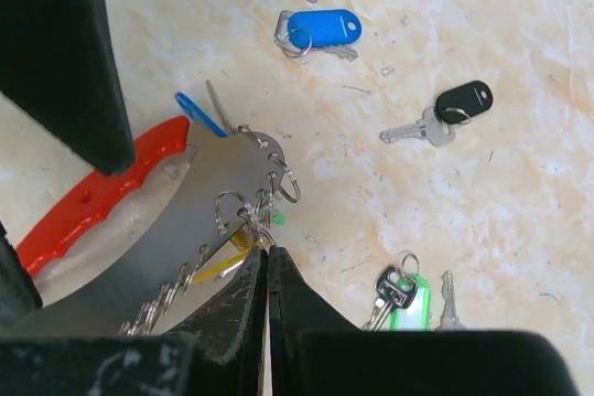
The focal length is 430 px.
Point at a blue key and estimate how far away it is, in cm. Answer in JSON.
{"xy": [327, 27], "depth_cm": 25.6}
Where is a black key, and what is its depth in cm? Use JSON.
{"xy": [470, 99], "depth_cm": 28.1}
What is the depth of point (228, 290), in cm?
10.1
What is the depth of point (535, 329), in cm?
28.4
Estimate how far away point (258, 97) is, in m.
0.244
